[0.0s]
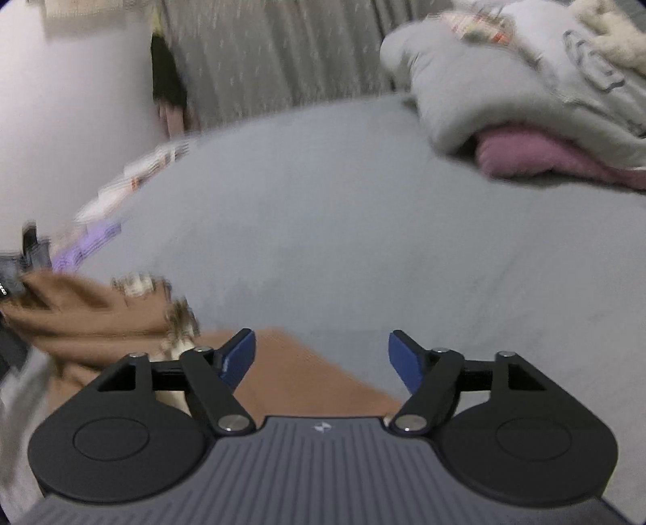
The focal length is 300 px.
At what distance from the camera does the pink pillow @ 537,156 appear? The distance between the camera and the pink pillow @ 537,156 comes out to 0.361 meters.
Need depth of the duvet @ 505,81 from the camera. Looking through the camera, the duvet @ 505,81 is about 0.363 meters away.
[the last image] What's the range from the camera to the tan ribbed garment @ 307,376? In camera coordinates, the tan ribbed garment @ 307,376 has a depth of 0.237 meters.
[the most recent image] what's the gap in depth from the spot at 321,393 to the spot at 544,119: With the spot at 321,393 set to zero depth, the spot at 544,119 sits at 0.110 meters.
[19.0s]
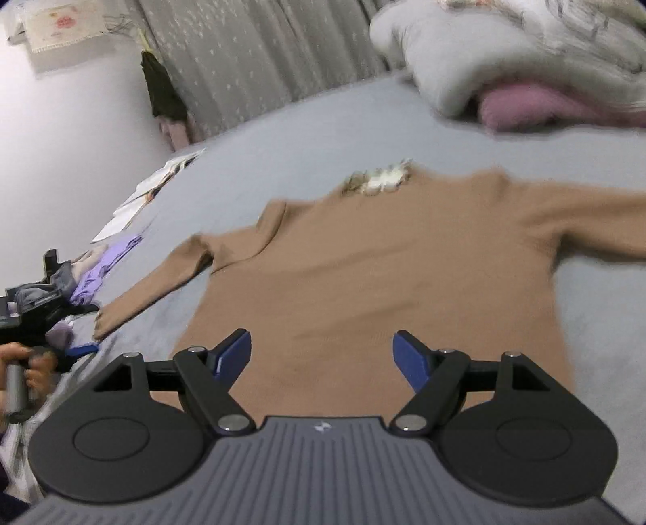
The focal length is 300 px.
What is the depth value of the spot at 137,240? In this image, the depth of the spot at 137,240 is roughly 0.695 meters.
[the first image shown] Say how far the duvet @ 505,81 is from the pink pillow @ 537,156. From the duvet @ 505,81 to the pink pillow @ 537,156 it is 0.138 meters.
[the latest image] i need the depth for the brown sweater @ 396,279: Looking through the camera, the brown sweater @ 396,279 is about 0.262 meters away.
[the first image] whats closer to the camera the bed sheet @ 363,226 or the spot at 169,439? Between the bed sheet @ 363,226 and the spot at 169,439, the lens is nearest to the spot at 169,439.
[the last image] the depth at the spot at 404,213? The camera sees the spot at 404,213 at a depth of 0.331 meters.
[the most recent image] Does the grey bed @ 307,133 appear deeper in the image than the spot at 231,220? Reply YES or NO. YES
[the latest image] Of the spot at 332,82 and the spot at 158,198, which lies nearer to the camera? Between the spot at 332,82 and the spot at 158,198, the one that comes first in depth is the spot at 158,198.
